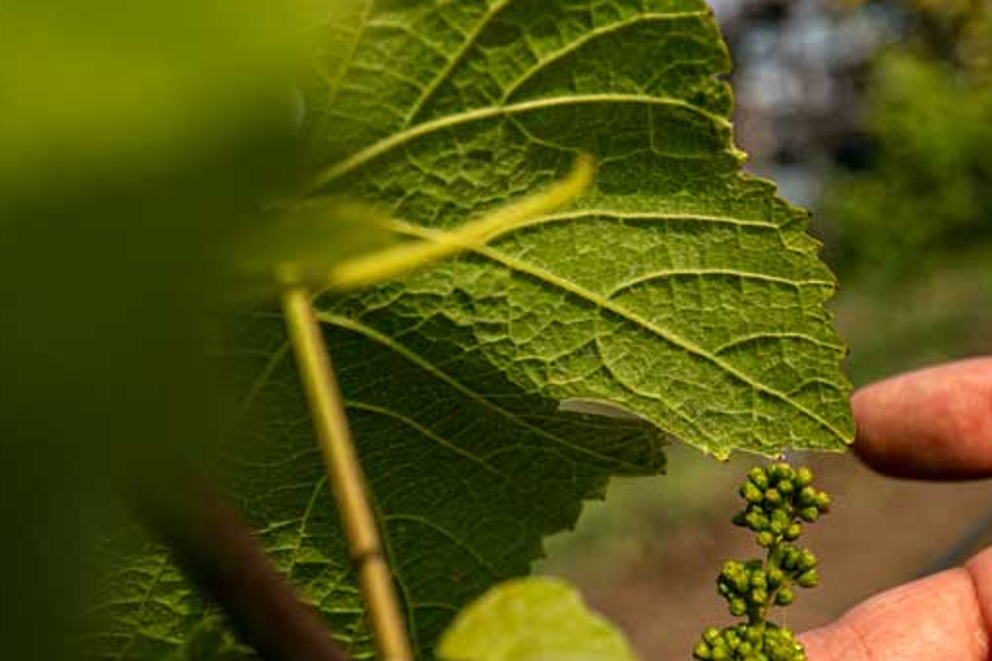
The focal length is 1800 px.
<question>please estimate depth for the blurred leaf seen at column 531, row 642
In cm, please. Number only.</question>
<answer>23.8</answer>
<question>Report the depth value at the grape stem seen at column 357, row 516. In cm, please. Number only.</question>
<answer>26.1</answer>
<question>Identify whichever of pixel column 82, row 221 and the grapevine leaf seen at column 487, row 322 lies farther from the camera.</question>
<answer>grapevine leaf seen at column 487, row 322</answer>
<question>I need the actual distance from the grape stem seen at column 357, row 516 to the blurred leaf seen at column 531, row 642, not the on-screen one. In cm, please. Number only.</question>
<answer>3.7</answer>
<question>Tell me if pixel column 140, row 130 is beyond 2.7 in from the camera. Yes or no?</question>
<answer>Yes.</answer>
